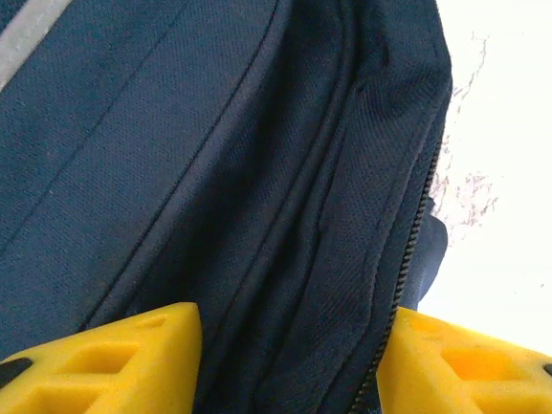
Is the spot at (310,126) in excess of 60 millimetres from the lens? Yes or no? Yes
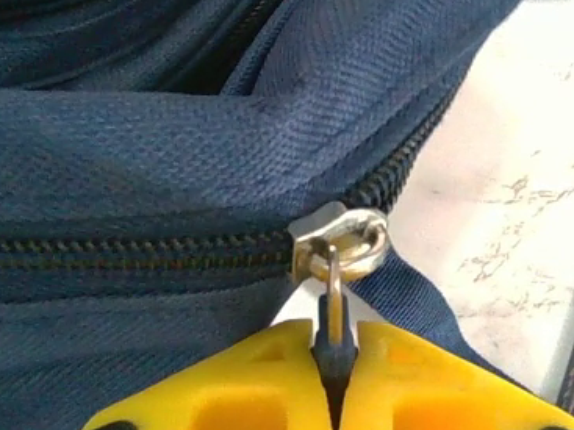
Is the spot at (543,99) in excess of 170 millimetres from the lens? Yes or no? Yes
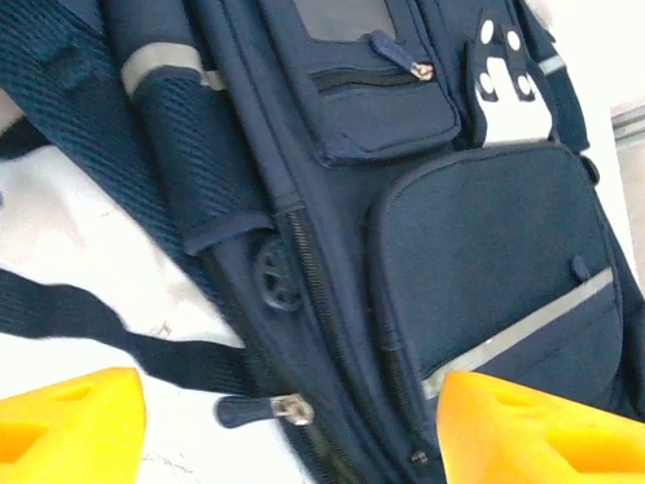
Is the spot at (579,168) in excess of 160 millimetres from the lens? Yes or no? Yes
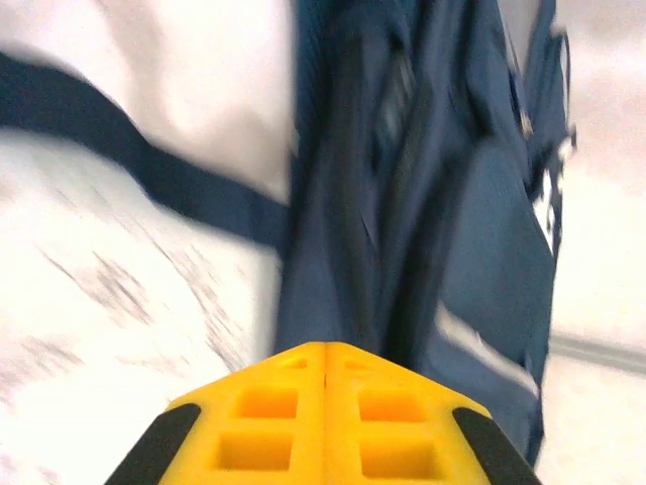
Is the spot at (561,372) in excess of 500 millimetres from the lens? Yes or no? Yes
